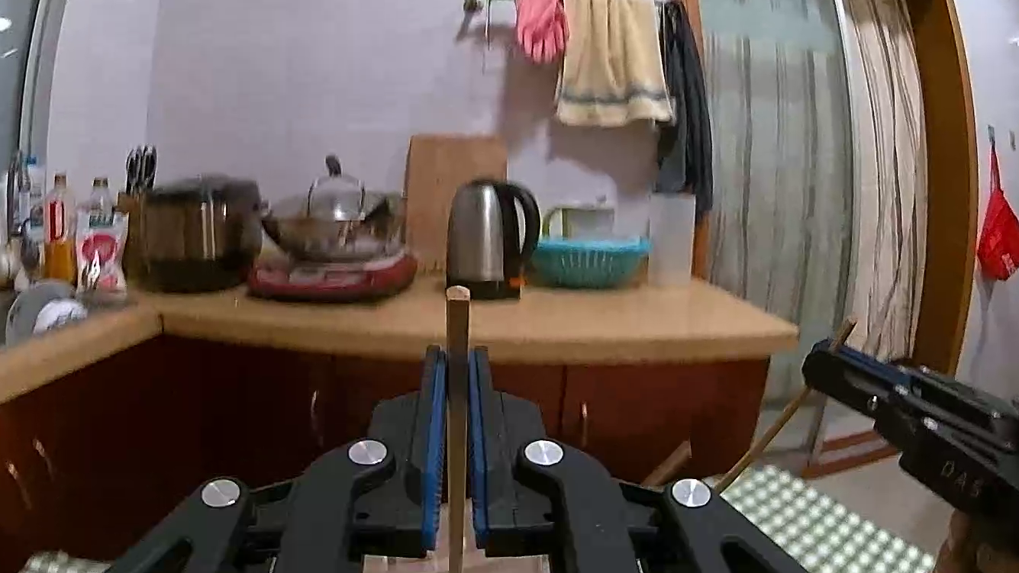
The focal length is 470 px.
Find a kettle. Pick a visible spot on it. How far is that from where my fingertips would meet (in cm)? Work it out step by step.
Where the fingertips would meet: pixel (456, 369), depth: about 13.1 cm
Kettle: pixel (488, 250), depth: about 87.9 cm
Forward = object depth - fingertip depth = 87.9 - 13.1 = 74.8 cm
Right of the fingertips: about 5.9 cm
Down from the fingertips: about -2.8 cm
Distance = sqrt(forward^2 + right^2 + down^2) = sqrt(74.8^2 + 5.9^2 + (-2.8)^2) = 75.1 cm
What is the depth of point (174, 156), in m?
1.31
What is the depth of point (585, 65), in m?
1.09
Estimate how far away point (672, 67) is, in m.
1.06
